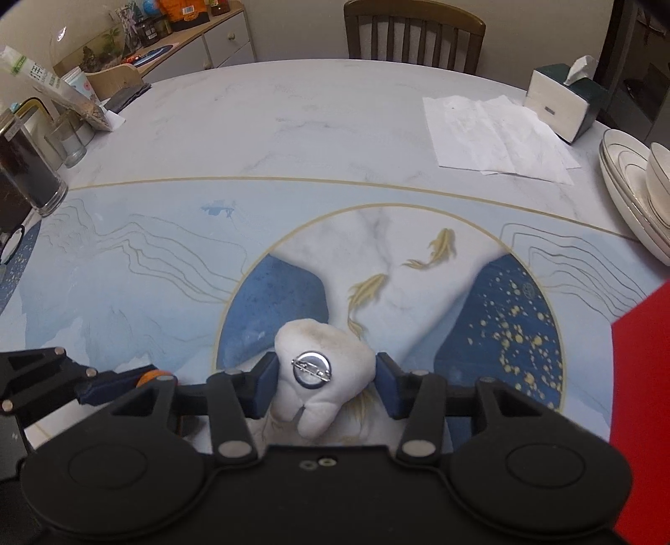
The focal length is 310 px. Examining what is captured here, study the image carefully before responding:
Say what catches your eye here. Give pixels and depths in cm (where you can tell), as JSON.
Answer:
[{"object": "tissue box", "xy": [561, 100], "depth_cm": 24.9}, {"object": "red sheet", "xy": [645, 398]}, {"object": "white tooth-shaped plush", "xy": [323, 365], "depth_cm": 12.7}, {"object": "wooden chair", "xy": [417, 10]}, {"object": "mandarin", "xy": [147, 376]}]

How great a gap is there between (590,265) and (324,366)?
0.251 metres

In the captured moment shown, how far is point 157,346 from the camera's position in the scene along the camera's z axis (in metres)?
0.203

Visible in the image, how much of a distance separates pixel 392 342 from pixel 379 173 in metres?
0.154

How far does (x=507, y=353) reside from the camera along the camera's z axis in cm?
18.0

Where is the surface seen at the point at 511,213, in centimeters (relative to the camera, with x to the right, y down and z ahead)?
(16.0, -6.4, 23.3)

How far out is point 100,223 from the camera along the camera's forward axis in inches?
10.86

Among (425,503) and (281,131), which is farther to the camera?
(281,131)

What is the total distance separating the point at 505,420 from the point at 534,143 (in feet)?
1.146

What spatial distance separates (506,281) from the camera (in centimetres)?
20.4

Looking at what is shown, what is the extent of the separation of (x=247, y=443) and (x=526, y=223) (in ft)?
0.883

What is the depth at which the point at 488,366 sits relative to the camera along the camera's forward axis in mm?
178

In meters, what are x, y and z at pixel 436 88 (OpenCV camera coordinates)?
(0.145, -0.265, 0.338)

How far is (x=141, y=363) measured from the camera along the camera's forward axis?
197 millimetres

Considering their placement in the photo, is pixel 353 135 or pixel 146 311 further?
pixel 353 135

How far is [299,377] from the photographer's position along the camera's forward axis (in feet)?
0.417

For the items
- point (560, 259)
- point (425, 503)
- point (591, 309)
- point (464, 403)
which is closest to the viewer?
point (425, 503)

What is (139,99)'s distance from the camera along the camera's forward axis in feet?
1.426
